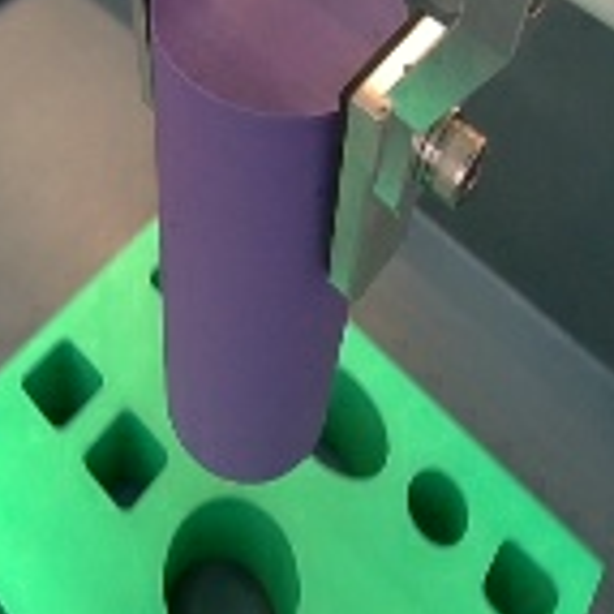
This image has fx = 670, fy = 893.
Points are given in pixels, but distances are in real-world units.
The straight-line distance between the spot at pixel (337,23) and the spot at pixel (611,388) is 12.8 in.
The spot at pixel (611,388) lies at roughly 15.8 in from the camera.
The peg at (268,208) appears at a camera distance of 5.1 in.
Between the spot at pixel (551,92) and the spot at pixel (547,543), the one more in the foreground is the spot at pixel (547,543).
Checking the spot at pixel (534,191) against the spot at pixel (440,452), the one with less depth is the spot at pixel (440,452).
